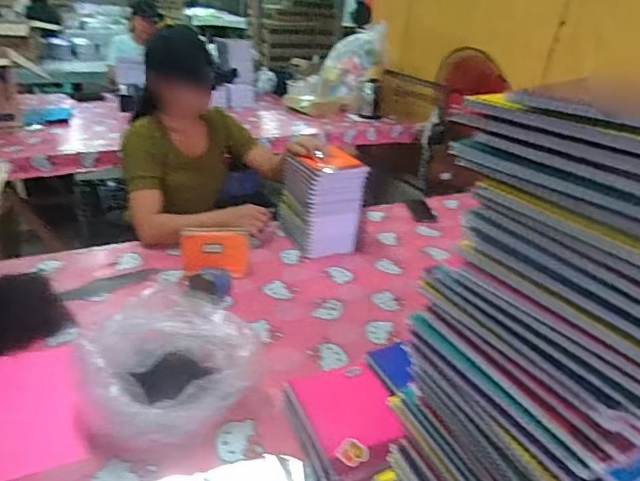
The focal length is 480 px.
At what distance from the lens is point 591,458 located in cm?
32.9

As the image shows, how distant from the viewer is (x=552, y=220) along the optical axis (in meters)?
0.340

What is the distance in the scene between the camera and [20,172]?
1.963 m

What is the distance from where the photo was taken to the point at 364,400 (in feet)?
2.675

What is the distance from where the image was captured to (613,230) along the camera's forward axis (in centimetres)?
30.3

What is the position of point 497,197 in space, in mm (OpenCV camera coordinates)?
(139, -34, 374)

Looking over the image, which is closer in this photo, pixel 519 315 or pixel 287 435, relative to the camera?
pixel 519 315

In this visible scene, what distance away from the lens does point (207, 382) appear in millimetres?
779

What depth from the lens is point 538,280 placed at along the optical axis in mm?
358

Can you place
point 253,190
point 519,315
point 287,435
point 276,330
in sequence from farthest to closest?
point 253,190 → point 276,330 → point 287,435 → point 519,315

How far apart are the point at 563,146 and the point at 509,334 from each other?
0.499 ft

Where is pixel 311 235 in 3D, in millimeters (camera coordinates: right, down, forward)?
(-25, -14, 1307)

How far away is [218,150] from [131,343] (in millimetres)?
839

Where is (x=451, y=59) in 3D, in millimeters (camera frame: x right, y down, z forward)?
(667, -920, 2426)

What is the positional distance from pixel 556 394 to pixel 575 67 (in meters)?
2.424

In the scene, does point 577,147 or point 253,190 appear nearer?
point 577,147

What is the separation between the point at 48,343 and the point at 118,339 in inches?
8.95

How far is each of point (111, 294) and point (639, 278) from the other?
107.5 centimetres

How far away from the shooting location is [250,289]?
1.177 m

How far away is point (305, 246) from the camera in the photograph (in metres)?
1.325

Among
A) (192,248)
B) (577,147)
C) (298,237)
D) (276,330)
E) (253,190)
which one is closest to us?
(577,147)

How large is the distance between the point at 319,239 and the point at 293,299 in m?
0.239

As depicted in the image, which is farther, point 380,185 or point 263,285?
point 380,185
